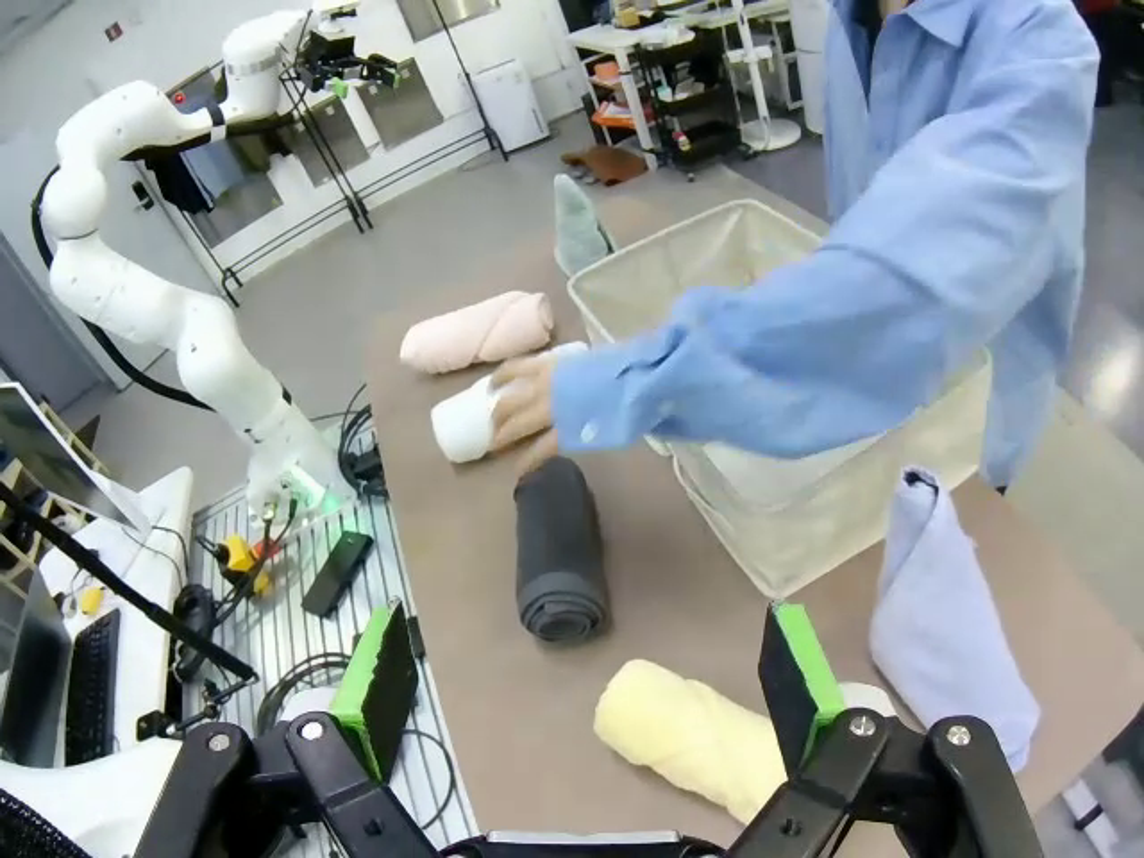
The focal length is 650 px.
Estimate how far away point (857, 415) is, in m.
0.416
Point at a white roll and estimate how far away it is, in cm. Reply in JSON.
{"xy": [462, 417], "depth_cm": 79.1}
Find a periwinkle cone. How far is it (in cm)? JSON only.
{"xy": [948, 626], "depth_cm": 40.1}
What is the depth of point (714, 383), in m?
0.416
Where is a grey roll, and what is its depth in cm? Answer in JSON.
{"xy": [562, 549], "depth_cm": 60.7}
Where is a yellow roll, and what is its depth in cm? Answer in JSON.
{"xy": [689, 733], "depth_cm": 45.0}
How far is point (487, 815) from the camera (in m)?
0.521
